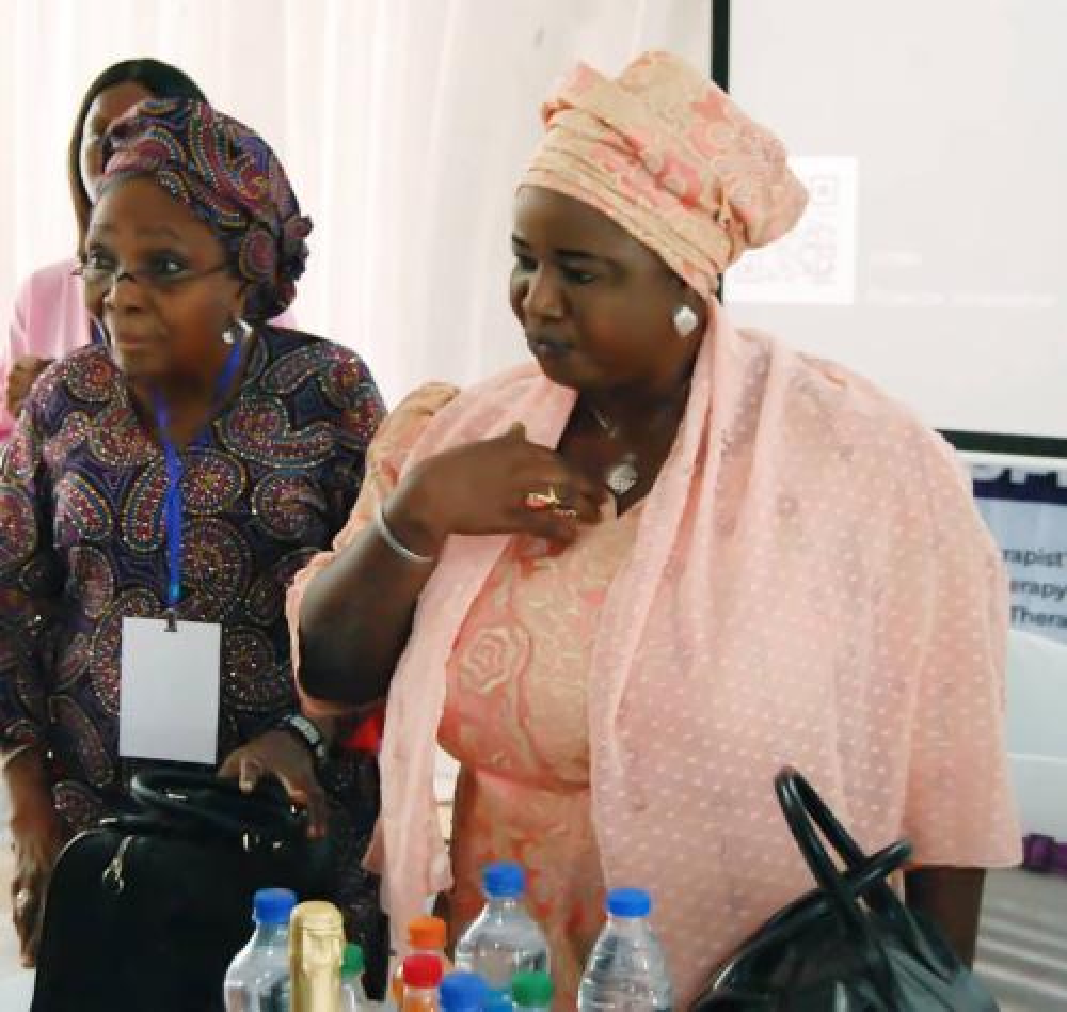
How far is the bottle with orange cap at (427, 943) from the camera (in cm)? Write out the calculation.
Edge pixels: (427, 914), (397, 1008)
Actual span ≈ 7.5 cm
Apparent span = √((427 - 397)² + (1008 - 914)²) = 99 px
Focal length ≈ 1560 px
Distance = focal length × actual span / apparent span = 1560 × 7.5 / 99 = 118.2 cm
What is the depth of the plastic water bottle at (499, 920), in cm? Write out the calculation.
Edge pixels: (505, 861), (505, 993)
Actual span ≈ 11.3 cm
Apparent span = 993 - 861 = 132 px
Distance = focal length × actual span / apparent span = 1560 × 11.3 / 132 = 133.5 cm
